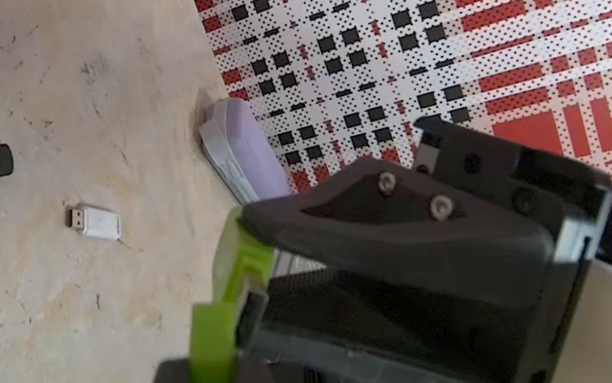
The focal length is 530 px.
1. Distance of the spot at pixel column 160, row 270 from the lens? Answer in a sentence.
The photo places the spot at pixel column 160, row 270 at a depth of 0.47 m.
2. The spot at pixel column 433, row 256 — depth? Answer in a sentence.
The photo places the spot at pixel column 433, row 256 at a depth of 0.15 m.
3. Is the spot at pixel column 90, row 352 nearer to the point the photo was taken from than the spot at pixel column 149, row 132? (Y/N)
Y
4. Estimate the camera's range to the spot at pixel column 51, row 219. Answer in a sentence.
In camera coordinates, the spot at pixel column 51, row 219 has a depth of 0.35 m.
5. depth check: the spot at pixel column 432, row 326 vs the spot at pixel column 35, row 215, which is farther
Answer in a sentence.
Of the spot at pixel column 432, row 326 and the spot at pixel column 35, row 215, the more distant from the viewpoint is the spot at pixel column 35, row 215.
